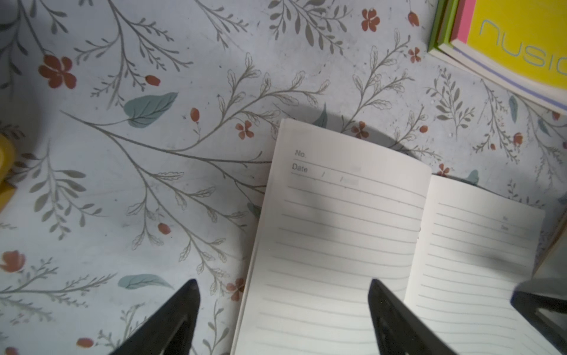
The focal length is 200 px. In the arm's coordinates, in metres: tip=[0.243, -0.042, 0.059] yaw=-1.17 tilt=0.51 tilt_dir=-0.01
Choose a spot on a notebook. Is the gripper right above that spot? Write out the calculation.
Notebook: pixel (361, 217)
Going straight down, the gripper lands at: (268, 252)
Offset right in the image ≈ 0.053 m
Offset up in the image ≈ 0.026 m
Image right, in the arm's axes = (cos(yaw), sin(yaw)) = (cos(-1.17), sin(-1.17)) = (0.390, -0.921)
Image up, in the arm's axes = (-sin(yaw), cos(yaw)) = (0.921, 0.390)
Move = offset right · image right + offset up · image up = 0.053 · (0.390, -0.921) + 0.026 · (0.921, 0.390) = (0.045, -0.039) m
Target = tip + move = (0.243, -0.042) + (0.045, -0.039) = (0.288, -0.081) m
Distance to move = √(0.045² + (-0.039)²) = 0.060 m
Lined up (within 0.02 m)? 0.060 ≥ 0.02, so no
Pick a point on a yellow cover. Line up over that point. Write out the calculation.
Yellow cover: pixel (518, 30)
Going straight down, the gripper lands at: (268, 252)
Offset right in the image ≈ 0.188 m
Offset up in the image ≈ 0.154 m
Image right, in the arm's axes = (cos(yaw), sin(yaw)) = (cos(-1.17), sin(-1.17)) = (0.390, -0.921)
Image up, in the arm's axes = (-sin(yaw), cos(yaw)) = (0.921, 0.390)
Move = offset right · image right + offset up · image up = 0.188 · (0.390, -0.921) + 0.154 · (0.921, 0.390) = (0.215, -0.113) m
Target = tip + move = (0.243, -0.042) + (0.215, -0.113) = (0.458, -0.155) m
Distance to move = √(0.215² + (-0.113)²) = 0.243 m
Already lined up (within 0.02 m)? 0.243 ≥ 0.02, so no
